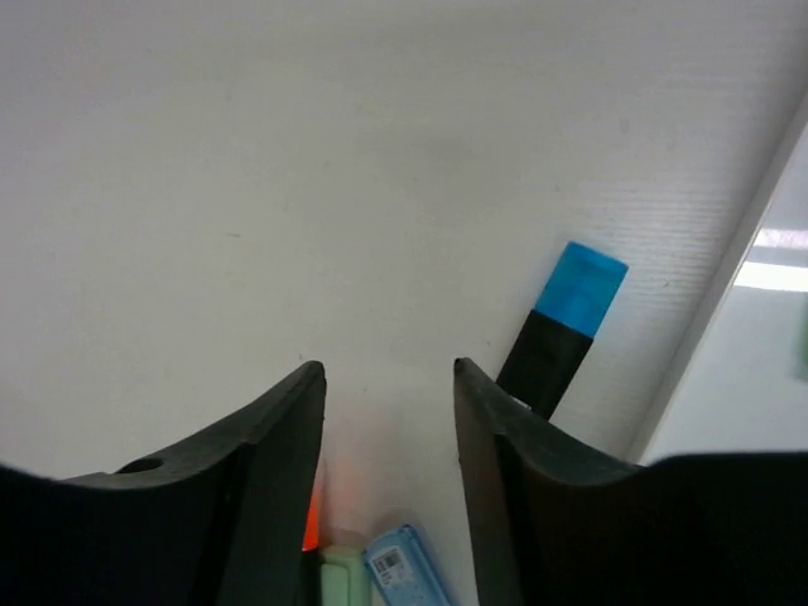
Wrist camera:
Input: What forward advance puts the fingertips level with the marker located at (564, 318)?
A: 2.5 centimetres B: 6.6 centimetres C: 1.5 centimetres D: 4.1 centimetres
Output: D
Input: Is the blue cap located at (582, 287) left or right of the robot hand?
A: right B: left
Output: A
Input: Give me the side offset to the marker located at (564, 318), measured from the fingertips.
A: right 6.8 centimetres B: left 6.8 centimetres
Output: A
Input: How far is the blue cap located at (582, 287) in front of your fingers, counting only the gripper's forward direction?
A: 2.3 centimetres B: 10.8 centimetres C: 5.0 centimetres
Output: C
